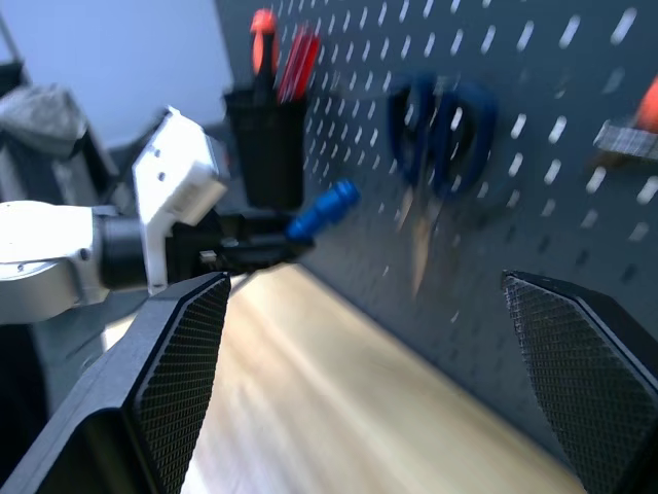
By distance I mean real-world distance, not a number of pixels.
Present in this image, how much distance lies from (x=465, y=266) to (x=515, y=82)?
5.34 inches

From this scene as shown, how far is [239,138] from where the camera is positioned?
357 mm

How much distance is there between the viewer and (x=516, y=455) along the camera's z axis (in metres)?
0.324

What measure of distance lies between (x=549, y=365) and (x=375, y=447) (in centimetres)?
30.5

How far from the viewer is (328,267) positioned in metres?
0.536

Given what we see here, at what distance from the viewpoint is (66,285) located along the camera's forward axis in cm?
22.3

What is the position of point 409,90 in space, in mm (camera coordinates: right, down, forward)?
(54, -102, 263)

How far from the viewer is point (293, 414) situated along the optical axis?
39.5cm

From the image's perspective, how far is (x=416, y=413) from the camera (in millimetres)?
374

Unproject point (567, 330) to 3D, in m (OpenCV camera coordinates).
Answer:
(0.047, 0.016, 0.079)

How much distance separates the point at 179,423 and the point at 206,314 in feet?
0.074

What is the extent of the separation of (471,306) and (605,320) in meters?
0.259

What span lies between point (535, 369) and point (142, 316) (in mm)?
84

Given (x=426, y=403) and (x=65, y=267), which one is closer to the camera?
(x=65, y=267)

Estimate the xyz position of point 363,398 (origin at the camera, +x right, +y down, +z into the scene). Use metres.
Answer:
(0.037, 0.148, 0.398)

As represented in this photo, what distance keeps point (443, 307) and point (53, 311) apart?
286mm

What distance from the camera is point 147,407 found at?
6.1 cm

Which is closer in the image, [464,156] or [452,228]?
[464,156]

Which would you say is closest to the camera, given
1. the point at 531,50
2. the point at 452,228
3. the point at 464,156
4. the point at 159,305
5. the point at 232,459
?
the point at 159,305

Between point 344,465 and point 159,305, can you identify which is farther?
point 344,465

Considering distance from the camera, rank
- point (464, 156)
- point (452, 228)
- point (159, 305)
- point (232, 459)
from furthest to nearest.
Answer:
point (232, 459) > point (452, 228) > point (464, 156) > point (159, 305)

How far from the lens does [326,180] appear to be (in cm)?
44.3

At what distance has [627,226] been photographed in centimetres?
19.7
